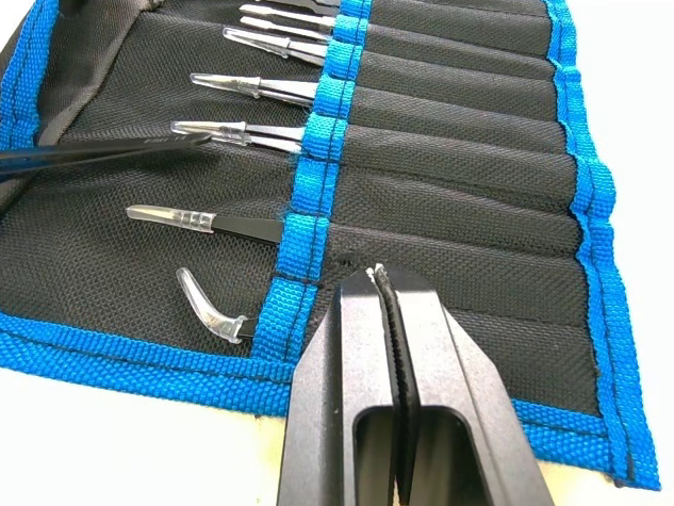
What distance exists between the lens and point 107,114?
11.9cm

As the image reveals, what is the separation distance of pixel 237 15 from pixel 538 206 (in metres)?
0.117

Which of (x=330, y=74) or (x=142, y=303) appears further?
(x=330, y=74)

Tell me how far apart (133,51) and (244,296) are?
0.091 meters

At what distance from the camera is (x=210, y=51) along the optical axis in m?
0.130

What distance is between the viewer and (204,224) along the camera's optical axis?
103mm

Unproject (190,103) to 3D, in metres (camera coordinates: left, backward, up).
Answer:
(0.044, -0.124, 0.045)

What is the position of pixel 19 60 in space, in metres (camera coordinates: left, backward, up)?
(0.089, -0.113, 0.054)

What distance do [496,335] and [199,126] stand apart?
0.319ft

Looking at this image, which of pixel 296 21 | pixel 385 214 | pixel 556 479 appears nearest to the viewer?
pixel 556 479

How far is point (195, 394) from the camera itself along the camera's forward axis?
87mm

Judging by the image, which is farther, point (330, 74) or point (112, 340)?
point (330, 74)

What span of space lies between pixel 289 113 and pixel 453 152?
0.050 metres

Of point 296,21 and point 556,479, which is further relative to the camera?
point 296,21

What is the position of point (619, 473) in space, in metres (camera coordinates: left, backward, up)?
(-0.055, -0.080, -0.043)

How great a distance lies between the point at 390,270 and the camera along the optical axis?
96 mm

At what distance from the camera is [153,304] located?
3.75 inches

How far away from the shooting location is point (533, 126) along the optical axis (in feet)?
0.414

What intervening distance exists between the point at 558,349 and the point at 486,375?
4.0 centimetres

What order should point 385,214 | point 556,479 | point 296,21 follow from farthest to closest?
point 296,21, point 385,214, point 556,479

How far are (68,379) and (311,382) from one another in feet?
0.197

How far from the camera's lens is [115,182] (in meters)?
0.108

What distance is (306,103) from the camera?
125mm
